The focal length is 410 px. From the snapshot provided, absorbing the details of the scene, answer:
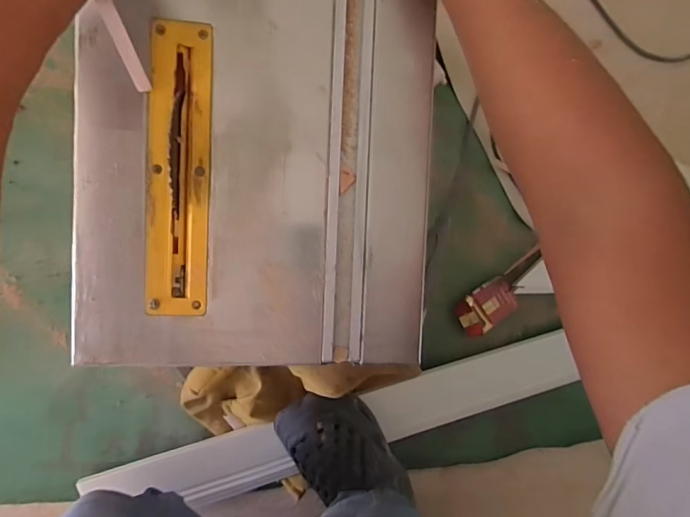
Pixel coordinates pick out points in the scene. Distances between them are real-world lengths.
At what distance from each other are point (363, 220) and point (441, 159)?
0.345 meters

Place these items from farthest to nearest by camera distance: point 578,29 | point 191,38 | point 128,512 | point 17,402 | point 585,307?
point 578,29
point 17,402
point 128,512
point 191,38
point 585,307

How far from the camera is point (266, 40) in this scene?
352 mm

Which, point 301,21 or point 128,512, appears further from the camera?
point 128,512

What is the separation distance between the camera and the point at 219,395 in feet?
1.969

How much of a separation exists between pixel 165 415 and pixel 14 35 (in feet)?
1.778

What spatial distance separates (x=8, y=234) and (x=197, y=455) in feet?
1.344

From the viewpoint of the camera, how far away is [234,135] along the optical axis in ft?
1.144

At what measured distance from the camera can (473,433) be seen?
669mm

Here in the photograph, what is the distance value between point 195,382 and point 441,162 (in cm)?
48.8

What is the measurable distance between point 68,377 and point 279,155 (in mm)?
494

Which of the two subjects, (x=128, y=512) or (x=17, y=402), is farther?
(x=17, y=402)

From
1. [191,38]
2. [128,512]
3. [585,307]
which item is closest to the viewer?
[585,307]

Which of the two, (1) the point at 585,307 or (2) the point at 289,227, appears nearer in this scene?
(1) the point at 585,307

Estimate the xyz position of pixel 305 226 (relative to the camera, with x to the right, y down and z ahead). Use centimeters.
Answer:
(-3.4, -2.8, 36.3)

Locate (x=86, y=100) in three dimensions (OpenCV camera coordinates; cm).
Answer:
(-21.0, -12.8, 33.7)

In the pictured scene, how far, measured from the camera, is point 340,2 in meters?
0.358

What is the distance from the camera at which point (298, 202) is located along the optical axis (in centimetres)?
36.1

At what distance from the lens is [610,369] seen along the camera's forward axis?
0.695 feet

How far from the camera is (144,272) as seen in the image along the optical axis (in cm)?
34.7

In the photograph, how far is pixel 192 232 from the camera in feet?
1.156

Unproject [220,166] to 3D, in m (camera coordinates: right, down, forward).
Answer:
(-0.105, -0.077, 0.349)

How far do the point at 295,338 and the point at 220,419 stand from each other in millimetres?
328
